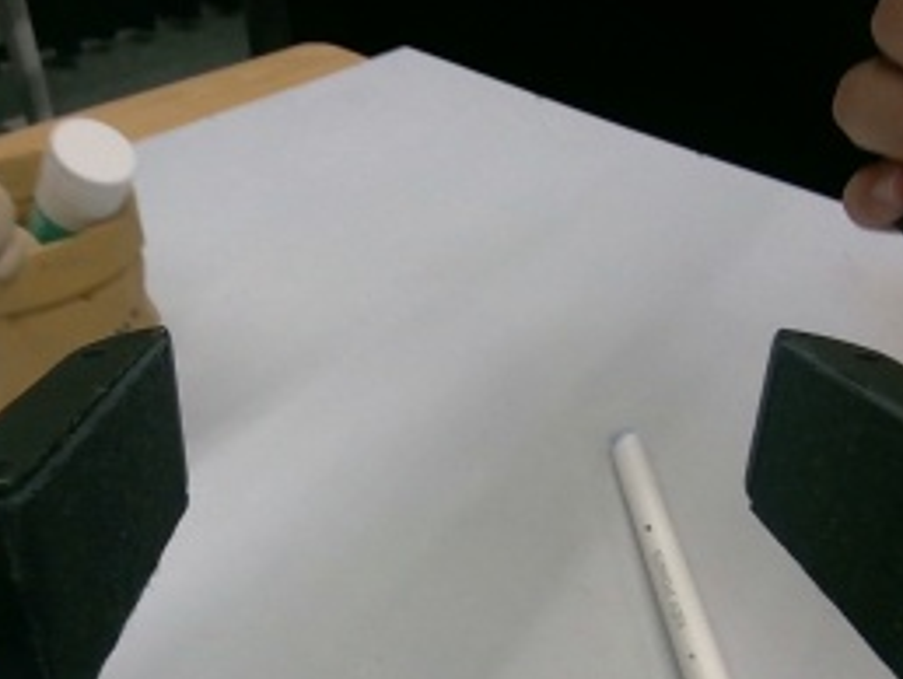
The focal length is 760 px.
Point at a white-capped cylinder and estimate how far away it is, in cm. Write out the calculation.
Location: (82, 169)
Edge pixels: (74, 231), (97, 125)
Apparent size = √((97 − 74)² + (231 − 125)²) = 108 px
Physical size ≈ 3.3 cm
Depth = focal length × physical size / apparent size = 760 × 3.3 / 108 = 23.2 cm
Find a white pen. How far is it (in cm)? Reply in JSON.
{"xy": [691, 617], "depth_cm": 23.2}
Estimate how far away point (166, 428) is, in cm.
9.9
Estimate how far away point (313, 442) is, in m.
0.285
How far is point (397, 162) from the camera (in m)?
0.455
